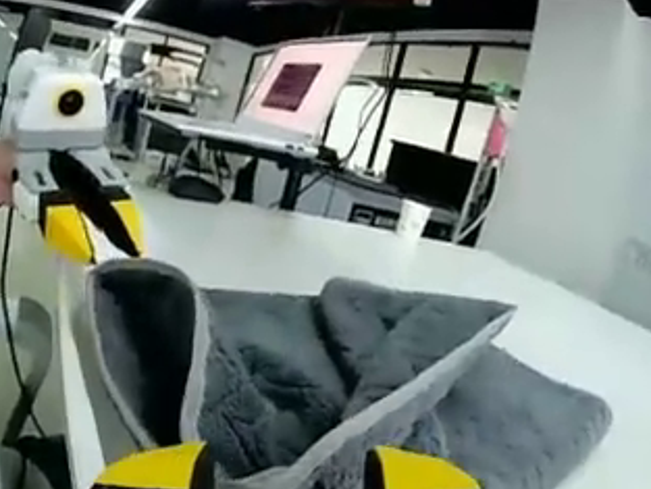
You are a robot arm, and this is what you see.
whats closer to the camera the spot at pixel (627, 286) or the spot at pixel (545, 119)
spot at pixel (627, 286)
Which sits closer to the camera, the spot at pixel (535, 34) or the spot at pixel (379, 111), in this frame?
spot at pixel (535, 34)
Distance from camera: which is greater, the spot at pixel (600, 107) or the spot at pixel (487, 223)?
spot at pixel (487, 223)
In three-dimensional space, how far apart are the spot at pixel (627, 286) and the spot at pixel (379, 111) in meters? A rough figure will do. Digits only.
3.7
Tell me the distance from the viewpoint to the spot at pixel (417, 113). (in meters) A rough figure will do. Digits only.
4.4
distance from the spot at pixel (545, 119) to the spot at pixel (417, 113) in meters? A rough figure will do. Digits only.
2.0
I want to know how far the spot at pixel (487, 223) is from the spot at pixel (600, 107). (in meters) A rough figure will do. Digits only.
1.1
